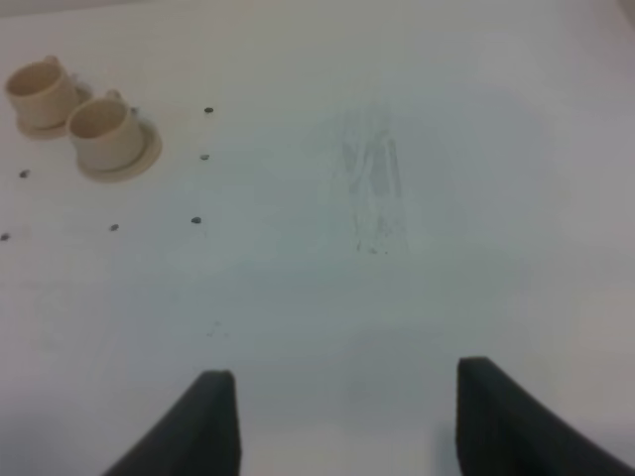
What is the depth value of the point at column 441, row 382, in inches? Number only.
15.2
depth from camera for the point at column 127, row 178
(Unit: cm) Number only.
52.8
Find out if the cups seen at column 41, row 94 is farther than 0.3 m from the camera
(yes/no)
yes
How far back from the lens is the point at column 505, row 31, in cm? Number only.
61.2
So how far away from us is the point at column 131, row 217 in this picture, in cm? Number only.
50.1
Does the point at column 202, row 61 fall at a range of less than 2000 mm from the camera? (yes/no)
yes
